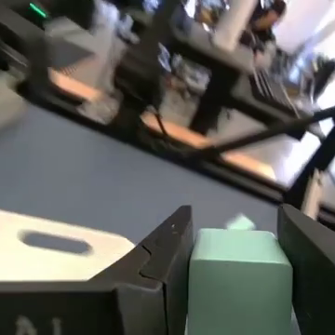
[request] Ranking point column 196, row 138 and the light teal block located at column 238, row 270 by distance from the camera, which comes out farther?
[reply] point column 196, row 138
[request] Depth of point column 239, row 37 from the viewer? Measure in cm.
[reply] ~101.9 centimetres
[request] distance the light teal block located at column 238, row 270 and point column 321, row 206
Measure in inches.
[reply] ~24.9 inches
